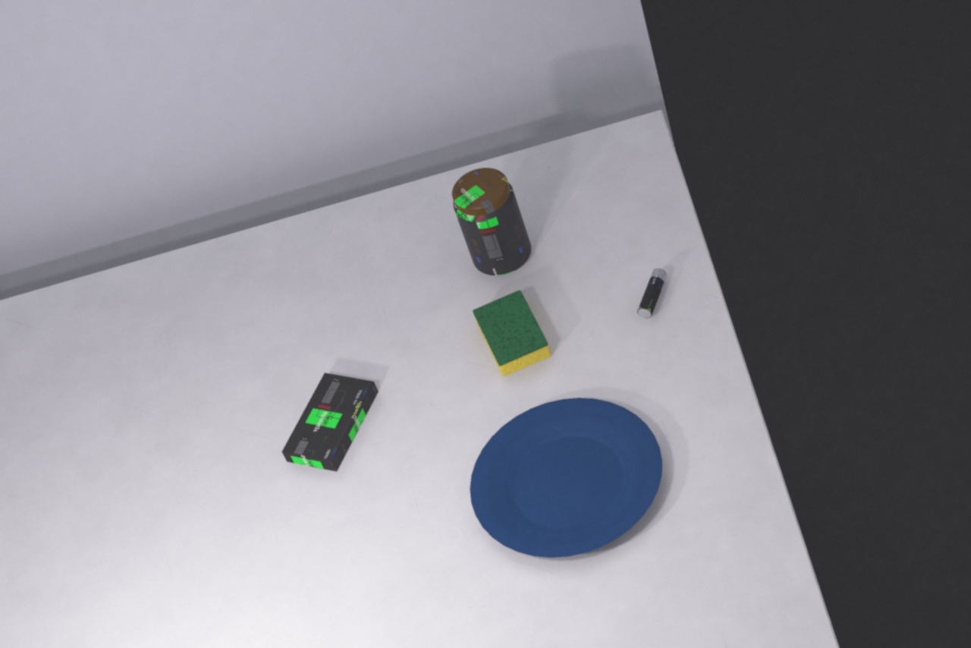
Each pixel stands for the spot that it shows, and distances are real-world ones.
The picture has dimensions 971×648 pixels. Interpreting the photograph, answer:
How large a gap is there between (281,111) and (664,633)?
92.6cm

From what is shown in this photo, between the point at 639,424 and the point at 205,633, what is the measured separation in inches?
21.34

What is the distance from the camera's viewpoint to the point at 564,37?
262.1cm

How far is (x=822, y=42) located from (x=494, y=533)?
5.874 ft

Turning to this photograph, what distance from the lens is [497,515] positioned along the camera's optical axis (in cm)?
224.4

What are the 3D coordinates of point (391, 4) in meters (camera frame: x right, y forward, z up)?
(-0.120, 2.539, 0.405)

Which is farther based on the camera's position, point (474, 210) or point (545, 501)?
point (474, 210)

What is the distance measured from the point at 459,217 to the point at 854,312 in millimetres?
1067

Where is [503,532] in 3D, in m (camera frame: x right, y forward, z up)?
(0.020, 2.225, -0.231)

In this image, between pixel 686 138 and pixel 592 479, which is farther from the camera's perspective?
pixel 686 138

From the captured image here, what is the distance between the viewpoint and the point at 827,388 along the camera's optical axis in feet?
10.49

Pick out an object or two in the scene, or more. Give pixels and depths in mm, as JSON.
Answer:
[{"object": "box", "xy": [330, 422], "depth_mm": 2380}, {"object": "sponge", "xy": [512, 333], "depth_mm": 2397}]

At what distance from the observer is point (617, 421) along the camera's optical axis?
228.9 cm

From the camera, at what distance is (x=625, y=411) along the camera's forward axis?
2292 mm

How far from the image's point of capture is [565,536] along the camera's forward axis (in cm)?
220.7

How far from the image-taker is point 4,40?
8.165ft

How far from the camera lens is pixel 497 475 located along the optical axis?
2.28 metres

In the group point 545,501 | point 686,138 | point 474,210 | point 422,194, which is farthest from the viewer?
point 686,138
